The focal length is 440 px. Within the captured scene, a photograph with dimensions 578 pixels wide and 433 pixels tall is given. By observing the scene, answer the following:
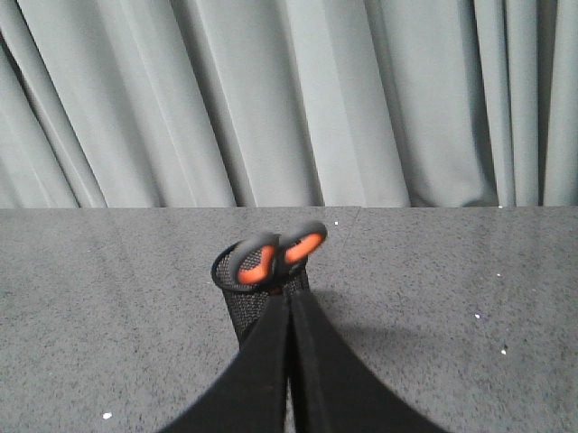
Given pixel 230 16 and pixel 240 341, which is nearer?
pixel 240 341

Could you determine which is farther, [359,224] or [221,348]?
[359,224]

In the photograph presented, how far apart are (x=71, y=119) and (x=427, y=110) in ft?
1.877

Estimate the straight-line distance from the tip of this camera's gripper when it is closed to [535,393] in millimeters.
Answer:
308

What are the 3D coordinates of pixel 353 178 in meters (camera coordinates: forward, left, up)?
(0.644, -0.089, 0.042)

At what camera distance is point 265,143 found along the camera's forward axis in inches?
26.27

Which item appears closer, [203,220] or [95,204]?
[203,220]

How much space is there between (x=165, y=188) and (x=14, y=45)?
321mm

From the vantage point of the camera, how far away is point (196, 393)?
0.400m

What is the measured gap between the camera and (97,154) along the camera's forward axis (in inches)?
30.46

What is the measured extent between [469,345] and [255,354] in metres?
0.361

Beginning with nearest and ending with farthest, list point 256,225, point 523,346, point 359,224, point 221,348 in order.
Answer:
point 523,346 < point 221,348 < point 359,224 < point 256,225

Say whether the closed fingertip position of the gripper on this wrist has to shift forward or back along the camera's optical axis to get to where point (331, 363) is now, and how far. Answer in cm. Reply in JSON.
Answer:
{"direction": "back", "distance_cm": 3.9}

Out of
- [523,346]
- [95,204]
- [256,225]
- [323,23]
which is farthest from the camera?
[95,204]

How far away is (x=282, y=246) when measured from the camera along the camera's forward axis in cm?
32.2

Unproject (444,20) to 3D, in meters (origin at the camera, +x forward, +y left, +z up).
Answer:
(0.542, -0.185, 0.227)

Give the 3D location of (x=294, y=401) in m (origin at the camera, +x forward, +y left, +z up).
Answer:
(0.097, -0.001, -0.043)

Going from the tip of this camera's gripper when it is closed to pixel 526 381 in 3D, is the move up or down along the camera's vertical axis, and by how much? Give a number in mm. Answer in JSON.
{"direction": "down", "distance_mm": 105}

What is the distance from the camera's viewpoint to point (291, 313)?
99mm

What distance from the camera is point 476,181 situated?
0.629 meters

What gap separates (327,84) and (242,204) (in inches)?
10.70

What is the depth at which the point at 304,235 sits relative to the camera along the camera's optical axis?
12.71 inches

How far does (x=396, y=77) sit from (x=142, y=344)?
1.505 feet

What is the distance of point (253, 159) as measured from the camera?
68.6 centimetres

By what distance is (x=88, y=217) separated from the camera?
81.5 centimetres

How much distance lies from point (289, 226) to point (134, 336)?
0.253 m

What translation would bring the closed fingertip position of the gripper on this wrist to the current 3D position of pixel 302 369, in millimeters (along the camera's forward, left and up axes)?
(-37, -1, 2)
